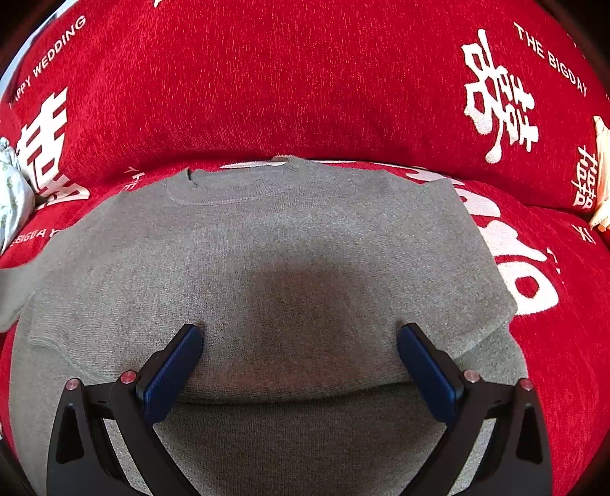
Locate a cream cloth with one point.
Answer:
(602, 183)

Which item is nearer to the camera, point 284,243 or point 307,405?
point 307,405

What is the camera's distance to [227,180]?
0.779 feet

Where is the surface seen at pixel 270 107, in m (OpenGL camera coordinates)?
(-0.031, 0.166, -0.214)

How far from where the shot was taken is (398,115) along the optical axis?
21.0 cm

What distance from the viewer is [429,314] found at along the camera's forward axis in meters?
0.107

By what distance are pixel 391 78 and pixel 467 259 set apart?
0.663 ft

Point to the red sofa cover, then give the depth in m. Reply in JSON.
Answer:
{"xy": [305, 76], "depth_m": 0.189}

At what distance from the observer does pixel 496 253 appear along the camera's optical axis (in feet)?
0.525

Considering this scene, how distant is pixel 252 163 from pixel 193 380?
272 mm

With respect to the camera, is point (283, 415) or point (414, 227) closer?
point (283, 415)

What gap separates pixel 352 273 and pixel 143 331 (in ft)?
0.408

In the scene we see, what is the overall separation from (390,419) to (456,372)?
0.039m

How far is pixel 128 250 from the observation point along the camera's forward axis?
0.524 ft

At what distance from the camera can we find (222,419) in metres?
0.084

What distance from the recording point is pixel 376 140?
0.801 ft

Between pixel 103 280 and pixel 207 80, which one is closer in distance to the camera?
pixel 103 280

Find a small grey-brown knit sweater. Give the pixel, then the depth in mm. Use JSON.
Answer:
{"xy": [267, 244], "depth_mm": 151}

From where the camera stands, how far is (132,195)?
22.9 centimetres

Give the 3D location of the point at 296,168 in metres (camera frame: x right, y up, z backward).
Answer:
(-0.003, 0.098, -0.237)
